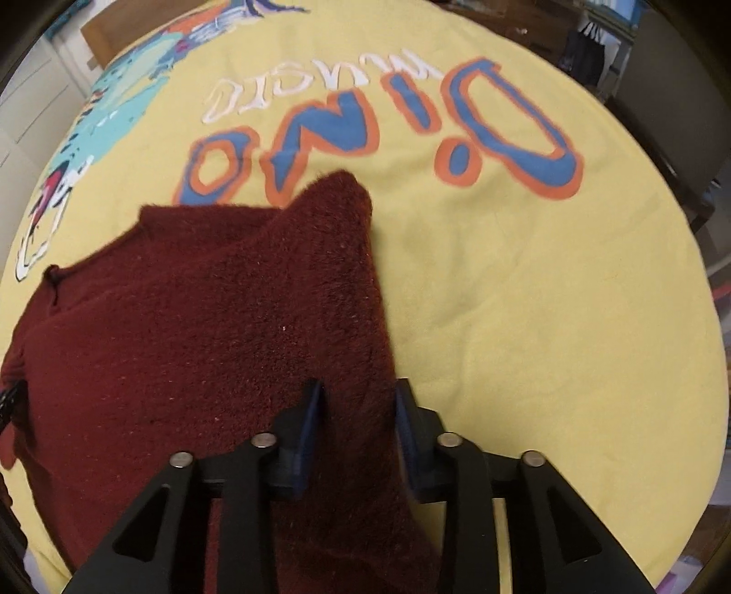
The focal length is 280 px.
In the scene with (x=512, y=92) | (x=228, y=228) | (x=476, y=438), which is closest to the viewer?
(x=476, y=438)

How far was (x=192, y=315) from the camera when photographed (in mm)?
132

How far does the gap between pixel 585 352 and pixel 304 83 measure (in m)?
0.342

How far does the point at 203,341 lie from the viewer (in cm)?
12.9

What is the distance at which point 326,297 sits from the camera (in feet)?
0.383

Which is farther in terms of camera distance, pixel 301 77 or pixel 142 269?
pixel 301 77

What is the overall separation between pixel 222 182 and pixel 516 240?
20.9 cm

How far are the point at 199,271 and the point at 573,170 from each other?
29.0 cm

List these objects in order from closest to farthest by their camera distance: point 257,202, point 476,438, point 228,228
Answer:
point 476,438
point 228,228
point 257,202

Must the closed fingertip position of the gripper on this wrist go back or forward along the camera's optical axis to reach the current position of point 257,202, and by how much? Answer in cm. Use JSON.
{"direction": "forward", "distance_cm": 4.1}

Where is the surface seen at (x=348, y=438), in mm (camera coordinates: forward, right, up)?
(105, -5, -50)

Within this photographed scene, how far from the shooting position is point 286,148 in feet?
0.604

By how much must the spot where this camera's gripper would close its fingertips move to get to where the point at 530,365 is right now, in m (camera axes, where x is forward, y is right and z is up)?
(0.001, 0.090, 0.008)

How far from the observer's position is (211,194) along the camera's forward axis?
0.580ft

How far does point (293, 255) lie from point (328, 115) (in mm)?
156

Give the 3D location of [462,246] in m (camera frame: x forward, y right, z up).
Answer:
(0.150, 0.058, 0.037)

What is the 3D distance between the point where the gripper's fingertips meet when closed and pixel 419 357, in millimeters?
31

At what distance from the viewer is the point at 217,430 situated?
0.382 feet

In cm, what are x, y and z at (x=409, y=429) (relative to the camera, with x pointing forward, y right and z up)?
(8.3, 1.5, -3.7)

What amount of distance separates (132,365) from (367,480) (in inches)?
5.90

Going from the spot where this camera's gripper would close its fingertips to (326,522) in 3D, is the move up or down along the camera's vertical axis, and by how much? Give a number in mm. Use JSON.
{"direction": "down", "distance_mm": 54}

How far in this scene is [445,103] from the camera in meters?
0.195

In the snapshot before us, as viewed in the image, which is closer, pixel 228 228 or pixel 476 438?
pixel 476 438

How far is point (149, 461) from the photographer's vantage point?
11.4cm

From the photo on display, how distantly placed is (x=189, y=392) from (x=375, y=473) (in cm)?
10.0

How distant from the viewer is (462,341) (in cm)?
13.6

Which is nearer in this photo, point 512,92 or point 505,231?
point 505,231
